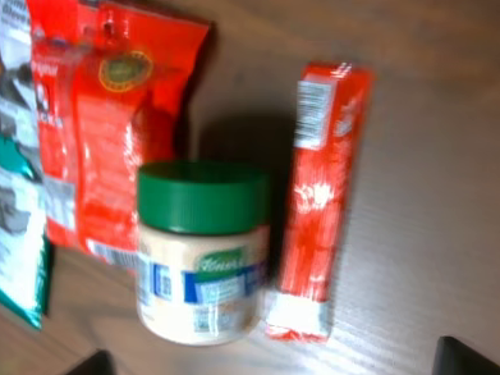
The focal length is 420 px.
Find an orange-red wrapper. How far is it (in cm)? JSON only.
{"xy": [334, 86], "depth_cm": 20.3}
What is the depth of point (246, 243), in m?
0.199
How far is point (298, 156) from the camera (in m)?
0.215
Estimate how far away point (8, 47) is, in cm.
25.9
